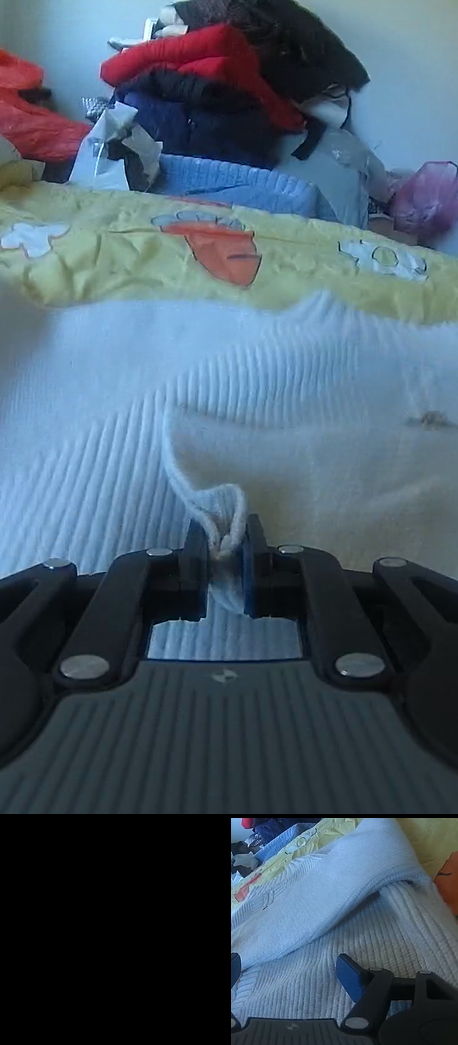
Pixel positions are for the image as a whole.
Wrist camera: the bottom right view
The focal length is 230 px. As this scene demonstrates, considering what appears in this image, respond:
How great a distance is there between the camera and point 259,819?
56.12 inches

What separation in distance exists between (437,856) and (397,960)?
0.351ft

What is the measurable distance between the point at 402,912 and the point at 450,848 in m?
0.09

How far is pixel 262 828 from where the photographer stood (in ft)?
4.65

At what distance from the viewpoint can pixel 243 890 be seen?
1.620 feet

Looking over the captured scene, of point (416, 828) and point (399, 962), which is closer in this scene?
point (399, 962)

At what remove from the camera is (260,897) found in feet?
1.24

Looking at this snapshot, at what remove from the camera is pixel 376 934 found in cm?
16.4

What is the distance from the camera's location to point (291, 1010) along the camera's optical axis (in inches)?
6.27

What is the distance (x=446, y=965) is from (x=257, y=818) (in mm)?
1713

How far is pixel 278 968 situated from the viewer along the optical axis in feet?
0.69

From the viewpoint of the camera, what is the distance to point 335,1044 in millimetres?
53

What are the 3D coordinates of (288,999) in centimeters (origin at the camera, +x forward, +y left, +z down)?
(16.9, 4.1, 5.4)

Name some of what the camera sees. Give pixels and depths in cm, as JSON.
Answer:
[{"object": "sleeve", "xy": [355, 865], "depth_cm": 21.3}]

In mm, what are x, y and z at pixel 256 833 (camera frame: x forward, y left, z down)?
(1553, 669, -768)

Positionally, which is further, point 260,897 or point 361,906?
point 260,897

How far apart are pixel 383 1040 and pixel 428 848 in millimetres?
192

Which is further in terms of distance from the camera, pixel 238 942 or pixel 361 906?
pixel 238 942
